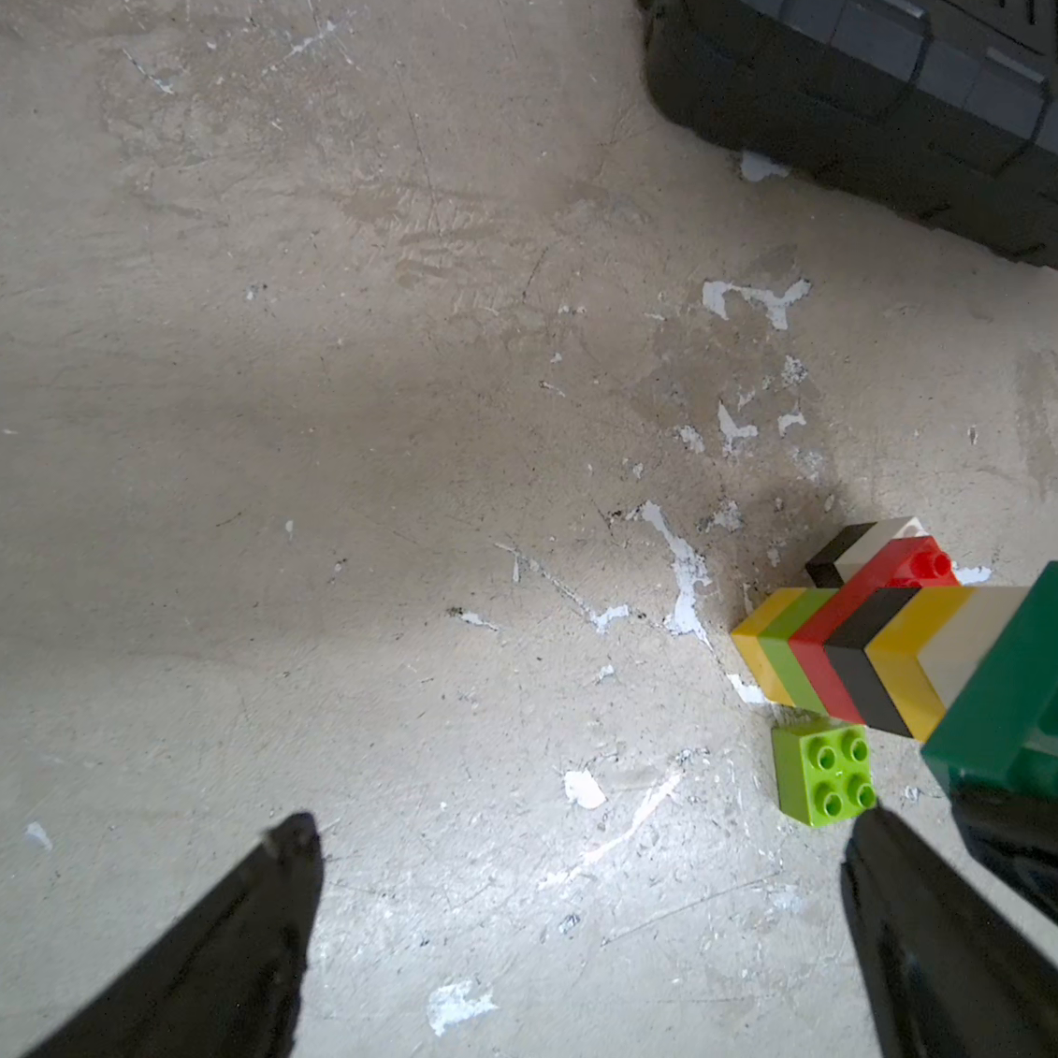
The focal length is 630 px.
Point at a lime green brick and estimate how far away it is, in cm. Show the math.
Pixel: (820, 751)
Endpoints: (776, 779), (869, 766)
Size in the image = sqrt((869 - 776)^2 + (779 - 766)^2) = 94 px
Actual size ≈ 3.7 cm
Distance = focal length * actual size / size in the image = 630 * 3.7 / 94 = 24.8 cm
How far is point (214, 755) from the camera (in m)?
0.196
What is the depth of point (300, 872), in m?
0.089
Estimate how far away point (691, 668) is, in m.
0.255
